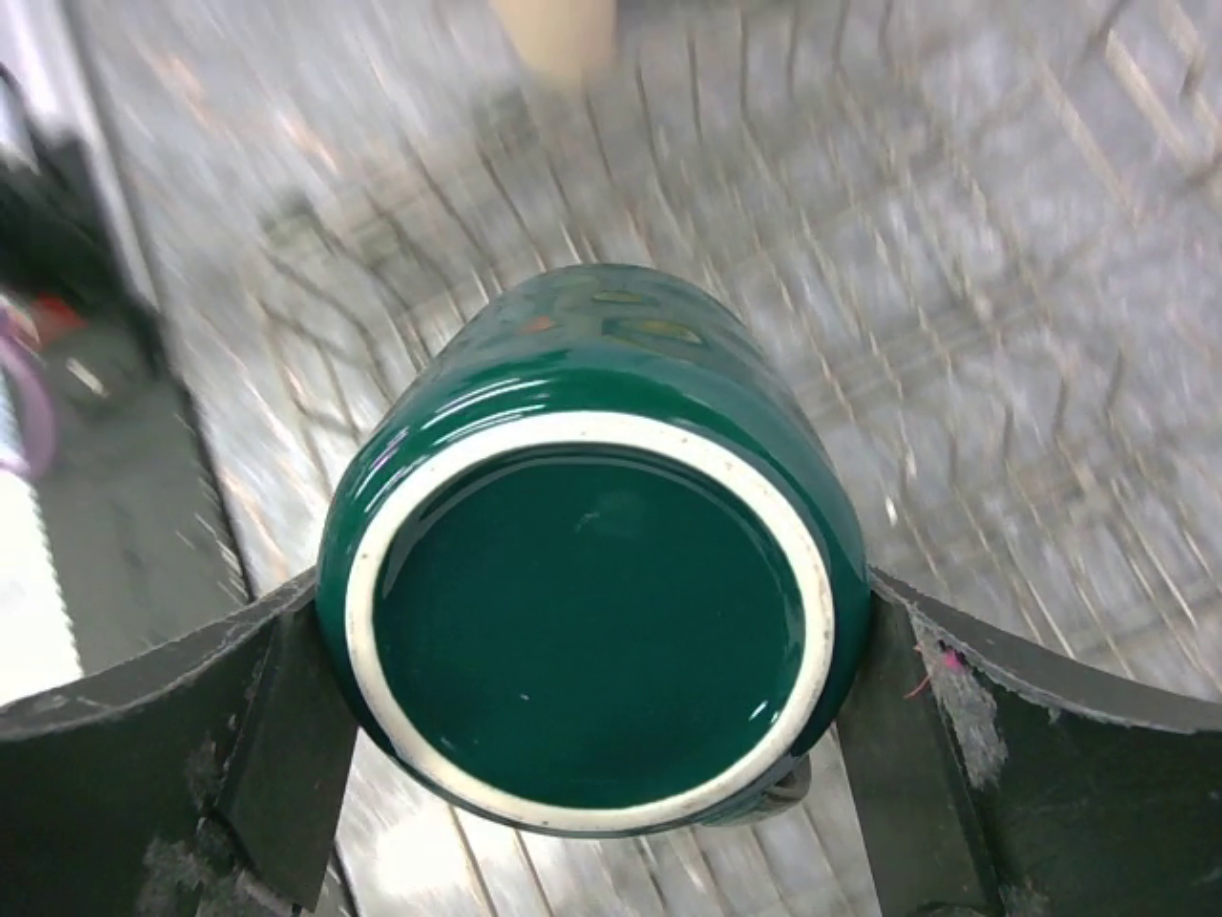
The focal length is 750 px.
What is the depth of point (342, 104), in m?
0.488
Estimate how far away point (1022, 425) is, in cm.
39.3
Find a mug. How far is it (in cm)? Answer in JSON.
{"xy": [594, 575], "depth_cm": 10.3}
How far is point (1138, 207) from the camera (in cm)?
40.2
